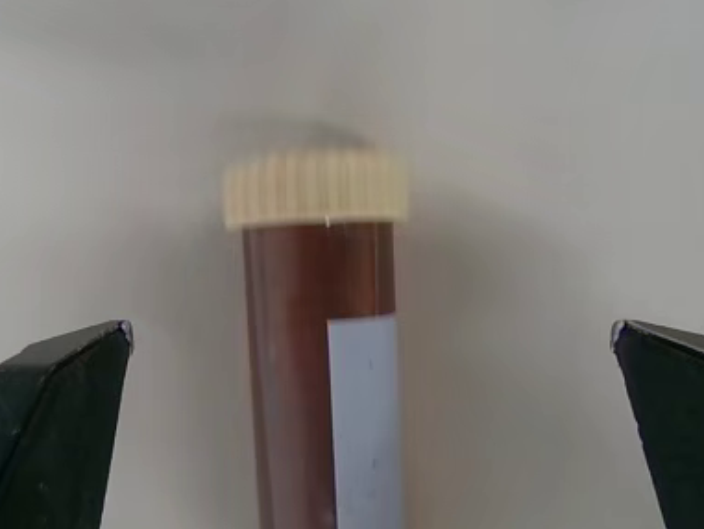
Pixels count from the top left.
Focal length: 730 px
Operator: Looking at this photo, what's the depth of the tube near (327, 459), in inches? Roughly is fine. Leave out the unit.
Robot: 5
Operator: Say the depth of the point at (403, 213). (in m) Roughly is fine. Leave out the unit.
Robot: 0.13
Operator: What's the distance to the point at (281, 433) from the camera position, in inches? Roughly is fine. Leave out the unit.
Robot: 5
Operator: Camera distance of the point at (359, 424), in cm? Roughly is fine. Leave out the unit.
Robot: 12
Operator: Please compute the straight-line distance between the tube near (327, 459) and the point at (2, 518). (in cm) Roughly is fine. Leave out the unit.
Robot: 7
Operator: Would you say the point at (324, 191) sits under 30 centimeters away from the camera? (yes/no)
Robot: yes
